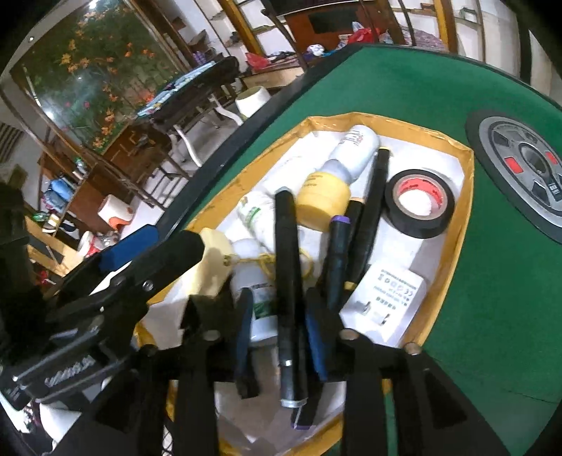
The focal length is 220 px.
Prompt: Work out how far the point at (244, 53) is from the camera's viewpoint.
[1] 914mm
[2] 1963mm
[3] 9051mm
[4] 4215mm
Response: 2

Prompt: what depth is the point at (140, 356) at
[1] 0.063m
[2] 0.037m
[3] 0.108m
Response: 1

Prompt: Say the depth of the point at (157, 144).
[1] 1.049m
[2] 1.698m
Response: 2

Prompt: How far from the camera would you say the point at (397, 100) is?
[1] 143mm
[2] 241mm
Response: 2

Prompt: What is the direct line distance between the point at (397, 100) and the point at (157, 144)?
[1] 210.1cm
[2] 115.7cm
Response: 1

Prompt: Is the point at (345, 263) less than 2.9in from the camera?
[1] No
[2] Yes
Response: 1

